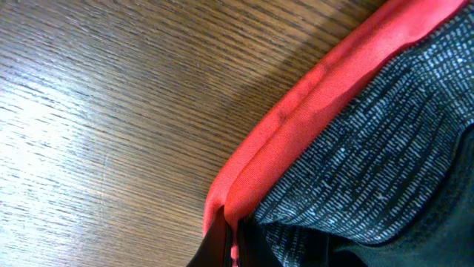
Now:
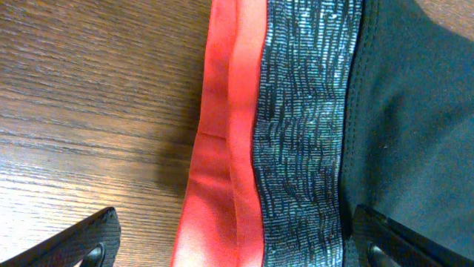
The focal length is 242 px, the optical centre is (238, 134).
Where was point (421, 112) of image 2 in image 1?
out of view
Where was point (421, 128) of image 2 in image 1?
out of view
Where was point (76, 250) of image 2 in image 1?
on the gripper
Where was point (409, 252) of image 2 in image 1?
on the gripper
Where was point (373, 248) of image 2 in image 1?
on the gripper
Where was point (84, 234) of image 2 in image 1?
on the gripper
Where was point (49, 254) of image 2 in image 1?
on the gripper
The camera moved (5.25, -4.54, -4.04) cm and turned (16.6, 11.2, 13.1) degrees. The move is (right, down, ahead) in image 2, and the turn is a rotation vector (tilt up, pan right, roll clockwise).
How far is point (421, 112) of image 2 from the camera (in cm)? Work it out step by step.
Match in image 1: out of view, so can't triangulate
Depth by eye: about 14.7 cm
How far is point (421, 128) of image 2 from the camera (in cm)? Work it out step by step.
Match in image 1: out of view, so can't triangulate
Depth by eye: about 14.8 cm
